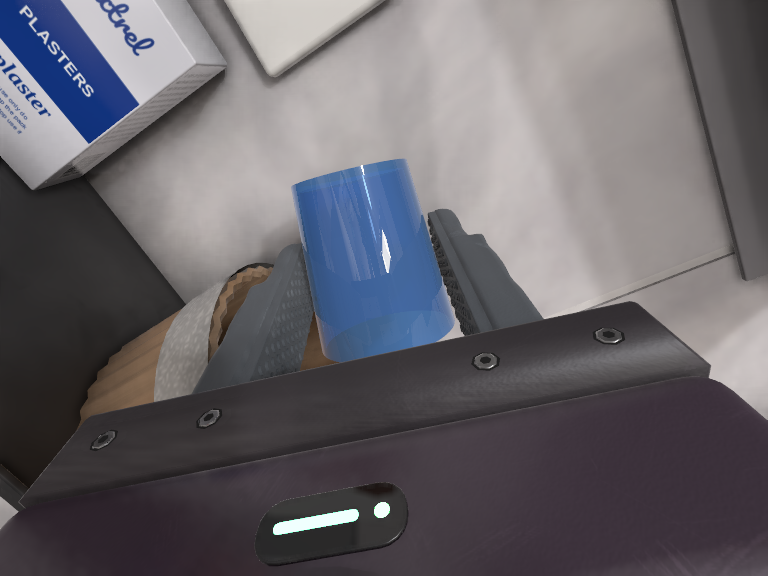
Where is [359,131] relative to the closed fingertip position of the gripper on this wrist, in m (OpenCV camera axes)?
(-0.006, -0.061, 0.016)

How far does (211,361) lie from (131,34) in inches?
5.60

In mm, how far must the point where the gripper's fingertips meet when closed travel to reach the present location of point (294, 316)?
57

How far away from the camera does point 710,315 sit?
0.220m

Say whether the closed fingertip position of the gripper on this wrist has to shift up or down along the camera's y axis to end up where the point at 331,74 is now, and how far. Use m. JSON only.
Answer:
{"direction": "up", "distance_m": 0.085}

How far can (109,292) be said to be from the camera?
0.209m

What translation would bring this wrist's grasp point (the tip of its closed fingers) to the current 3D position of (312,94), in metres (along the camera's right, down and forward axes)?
(-0.029, -0.078, 0.011)

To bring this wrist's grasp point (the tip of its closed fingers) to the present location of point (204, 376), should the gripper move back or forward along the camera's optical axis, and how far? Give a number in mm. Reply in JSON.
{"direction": "back", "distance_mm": 81}

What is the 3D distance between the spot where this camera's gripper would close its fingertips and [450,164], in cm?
6.3

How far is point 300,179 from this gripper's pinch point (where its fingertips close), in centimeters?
6.3

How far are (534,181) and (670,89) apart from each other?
67mm

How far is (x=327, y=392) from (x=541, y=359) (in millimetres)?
37

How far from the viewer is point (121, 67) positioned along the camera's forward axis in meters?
0.166

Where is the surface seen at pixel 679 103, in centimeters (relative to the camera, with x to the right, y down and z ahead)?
(13.4, -8.3, 18.1)

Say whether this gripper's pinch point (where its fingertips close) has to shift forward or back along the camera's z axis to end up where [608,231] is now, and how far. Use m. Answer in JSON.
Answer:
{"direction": "forward", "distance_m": 0.022}

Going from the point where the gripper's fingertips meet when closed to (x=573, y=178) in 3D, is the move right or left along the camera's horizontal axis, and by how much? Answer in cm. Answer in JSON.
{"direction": "right", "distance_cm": 10.0}

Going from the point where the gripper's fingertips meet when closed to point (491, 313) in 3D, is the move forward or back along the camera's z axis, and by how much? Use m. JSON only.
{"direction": "back", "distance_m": 0.087}

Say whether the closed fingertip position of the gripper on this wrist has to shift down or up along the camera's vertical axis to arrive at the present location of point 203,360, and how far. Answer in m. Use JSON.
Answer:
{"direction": "down", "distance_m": 0.043}

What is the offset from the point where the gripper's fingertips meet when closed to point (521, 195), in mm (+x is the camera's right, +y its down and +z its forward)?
(76, -30, 20)

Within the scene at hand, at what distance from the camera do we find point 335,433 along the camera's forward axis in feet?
0.204
